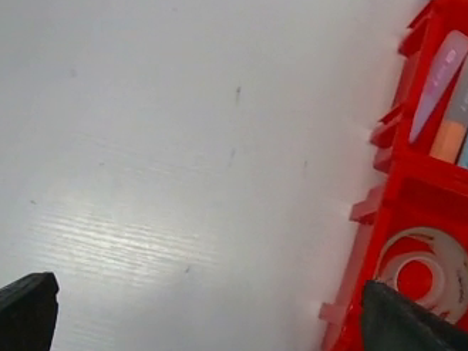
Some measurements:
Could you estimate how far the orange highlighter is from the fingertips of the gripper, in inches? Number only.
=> 16.6
